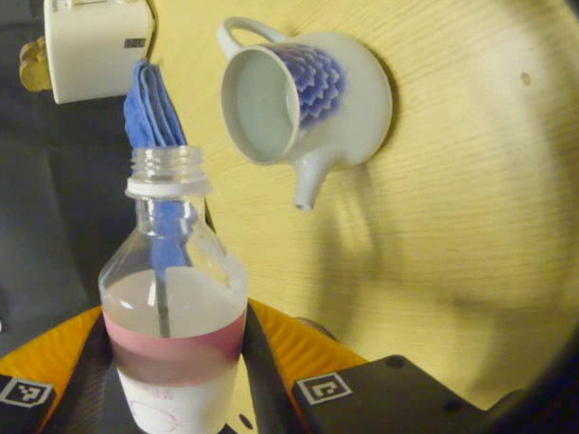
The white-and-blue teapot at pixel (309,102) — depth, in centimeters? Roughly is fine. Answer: About 13 cm
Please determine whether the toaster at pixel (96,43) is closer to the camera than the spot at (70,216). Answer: Yep
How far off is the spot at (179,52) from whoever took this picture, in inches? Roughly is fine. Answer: About 13 in
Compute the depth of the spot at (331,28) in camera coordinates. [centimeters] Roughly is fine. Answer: About 18 cm
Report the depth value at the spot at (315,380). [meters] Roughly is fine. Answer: About 0.08 m
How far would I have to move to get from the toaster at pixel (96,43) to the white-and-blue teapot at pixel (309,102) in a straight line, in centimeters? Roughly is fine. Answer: About 39 cm
